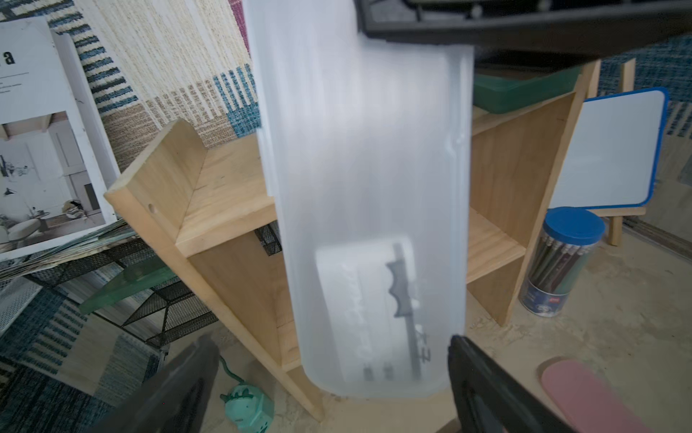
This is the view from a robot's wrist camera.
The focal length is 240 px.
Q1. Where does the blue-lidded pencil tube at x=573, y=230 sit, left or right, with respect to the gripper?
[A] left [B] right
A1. [B]

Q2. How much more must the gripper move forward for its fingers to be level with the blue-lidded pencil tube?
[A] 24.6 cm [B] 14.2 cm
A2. [A]

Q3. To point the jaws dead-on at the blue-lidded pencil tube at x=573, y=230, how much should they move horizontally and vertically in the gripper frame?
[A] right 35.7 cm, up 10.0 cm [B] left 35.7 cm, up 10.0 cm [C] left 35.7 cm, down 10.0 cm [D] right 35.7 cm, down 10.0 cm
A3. [D]

